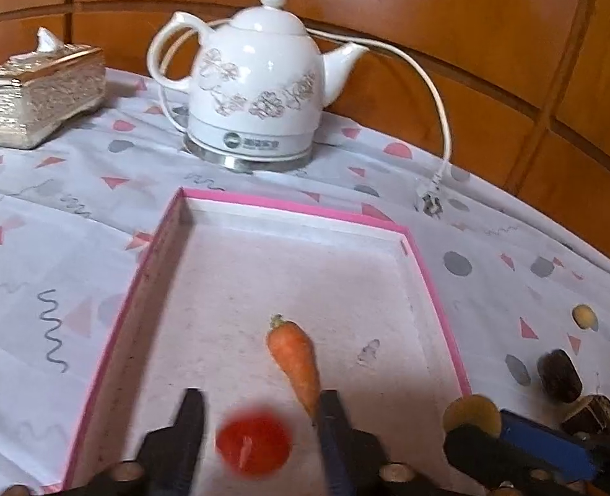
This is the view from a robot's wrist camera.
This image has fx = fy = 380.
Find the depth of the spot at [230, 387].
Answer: Looks like 186 millimetres.
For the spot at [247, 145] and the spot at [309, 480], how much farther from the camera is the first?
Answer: Roughly 225 millimetres.
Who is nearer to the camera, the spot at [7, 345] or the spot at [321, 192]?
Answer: The spot at [7, 345] sits closer.
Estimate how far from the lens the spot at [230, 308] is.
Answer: Around 232 millimetres.
